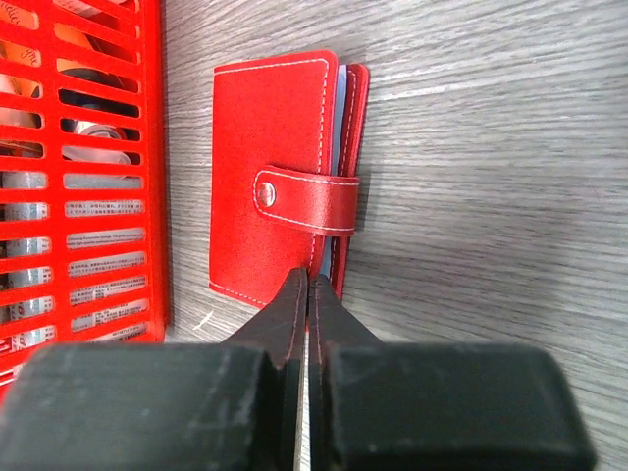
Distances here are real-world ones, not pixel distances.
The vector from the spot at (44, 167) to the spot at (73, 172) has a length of 1.2 cm.
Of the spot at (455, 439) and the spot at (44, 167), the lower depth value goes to the spot at (455, 439).
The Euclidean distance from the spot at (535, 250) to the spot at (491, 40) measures 6.3 cm.
